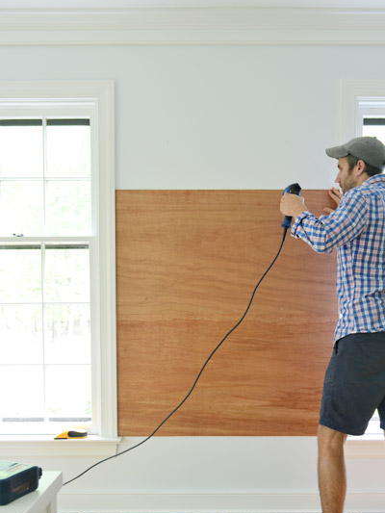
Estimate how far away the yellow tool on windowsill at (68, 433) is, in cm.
254.9
